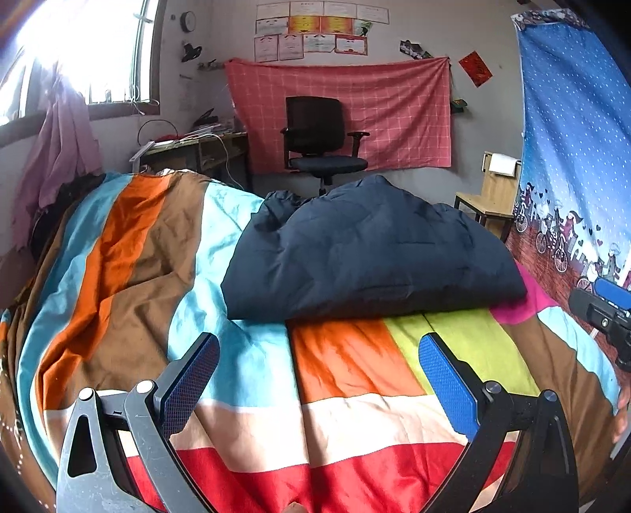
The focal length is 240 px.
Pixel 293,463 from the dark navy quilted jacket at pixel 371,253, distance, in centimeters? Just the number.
26.8
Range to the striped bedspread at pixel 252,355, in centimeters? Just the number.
30.3
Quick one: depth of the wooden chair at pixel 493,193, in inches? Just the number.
48.9
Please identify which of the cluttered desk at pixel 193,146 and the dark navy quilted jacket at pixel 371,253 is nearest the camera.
dark navy quilted jacket
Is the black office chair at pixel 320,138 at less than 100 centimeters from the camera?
no
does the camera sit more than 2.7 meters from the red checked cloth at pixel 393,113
no
